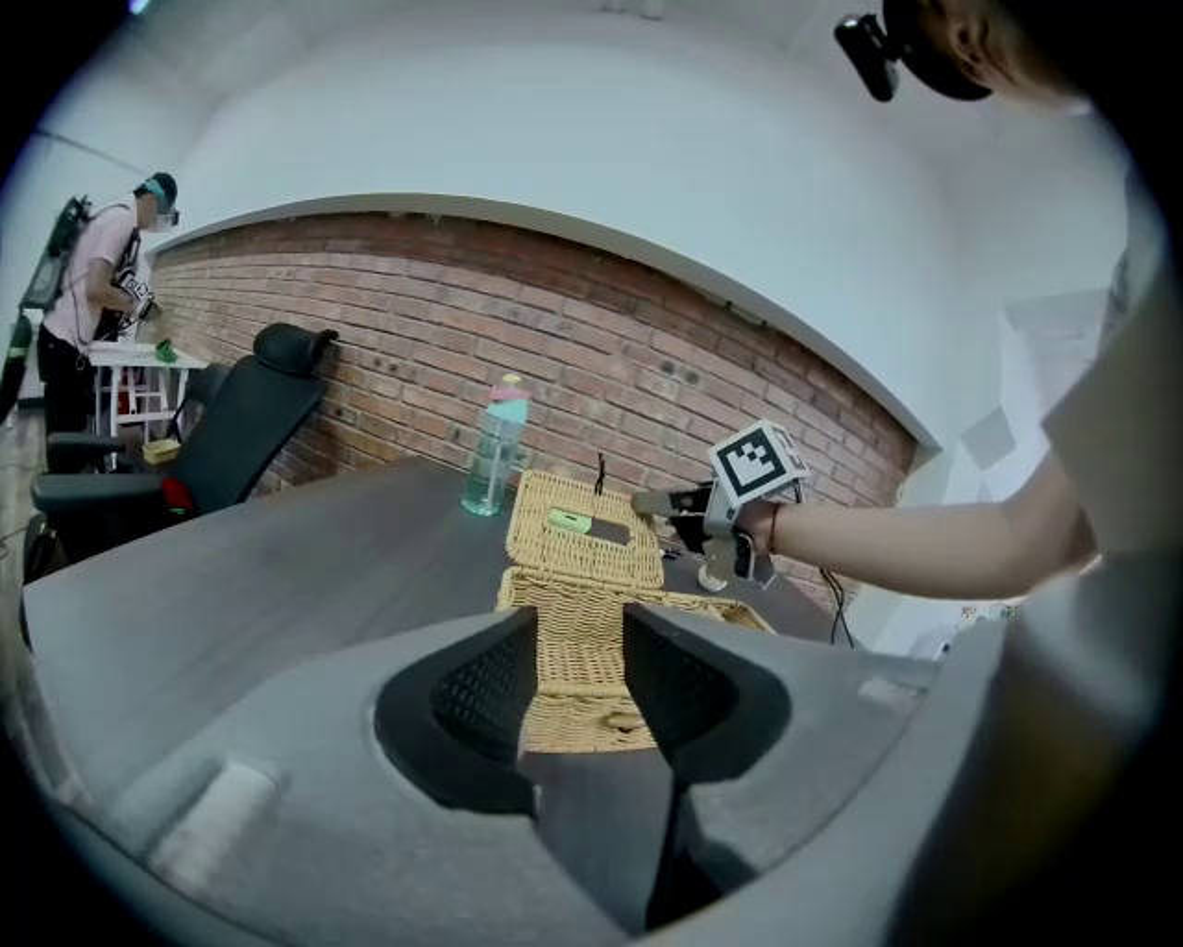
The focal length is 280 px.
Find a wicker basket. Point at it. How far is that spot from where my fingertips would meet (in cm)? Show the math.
Where the fingertips would meet: pixel (607, 597), depth ≈ 11.0 cm
Wicker basket: pixel (638, 570), depth ≈ 30.3 cm
Forward = object depth - fingertip depth = 30.3 - 11.0 = 19.3 cm
Right of the fingertips ≈ 4.9 cm
Down from the fingertips ≈ 6.1 cm
Straight-line distance = sqrt(forward^2 + right^2 + down^2) = sqrt(19.3^2 + 4.9^2 + 6.1^2) = 20.8 cm
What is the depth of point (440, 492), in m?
0.550
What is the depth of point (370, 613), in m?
0.218
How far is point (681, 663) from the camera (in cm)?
7.5
